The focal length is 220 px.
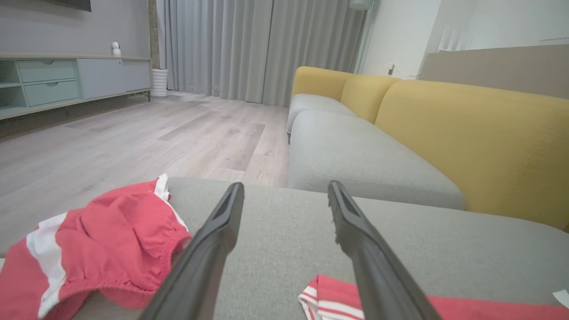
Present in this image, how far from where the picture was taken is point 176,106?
2.693 metres

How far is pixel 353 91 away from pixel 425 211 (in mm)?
2099

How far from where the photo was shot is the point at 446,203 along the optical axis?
27.59 inches

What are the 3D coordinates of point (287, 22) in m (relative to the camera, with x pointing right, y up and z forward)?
(0.049, 2.295, 3.350)

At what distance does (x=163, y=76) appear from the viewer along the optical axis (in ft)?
9.827

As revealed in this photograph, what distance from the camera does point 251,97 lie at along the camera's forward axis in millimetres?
3794

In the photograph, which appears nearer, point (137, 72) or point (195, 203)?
point (195, 203)

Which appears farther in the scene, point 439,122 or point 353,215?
point 439,122

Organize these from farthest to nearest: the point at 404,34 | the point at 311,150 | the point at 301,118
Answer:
the point at 404,34 > the point at 301,118 > the point at 311,150

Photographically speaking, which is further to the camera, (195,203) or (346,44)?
(346,44)

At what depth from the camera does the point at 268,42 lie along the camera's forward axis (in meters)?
3.465

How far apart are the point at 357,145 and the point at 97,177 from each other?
4.224ft

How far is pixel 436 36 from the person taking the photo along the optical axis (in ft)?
5.310

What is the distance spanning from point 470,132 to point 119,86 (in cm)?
283.9

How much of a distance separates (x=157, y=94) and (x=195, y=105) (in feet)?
2.086

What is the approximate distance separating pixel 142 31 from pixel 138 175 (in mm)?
2830

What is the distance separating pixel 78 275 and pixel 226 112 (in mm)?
2759

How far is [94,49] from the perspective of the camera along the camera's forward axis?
219.5 centimetres

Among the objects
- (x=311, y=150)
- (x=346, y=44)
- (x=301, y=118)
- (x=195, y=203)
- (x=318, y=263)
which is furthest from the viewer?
(x=346, y=44)

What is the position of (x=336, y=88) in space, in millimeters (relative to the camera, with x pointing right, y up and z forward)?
(669, 1053, 2807)

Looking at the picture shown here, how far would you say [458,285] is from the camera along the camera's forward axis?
28.8cm

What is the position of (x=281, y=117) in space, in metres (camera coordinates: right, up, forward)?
(-0.049, 0.727, 3.023)

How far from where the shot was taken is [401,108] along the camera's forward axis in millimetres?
1328
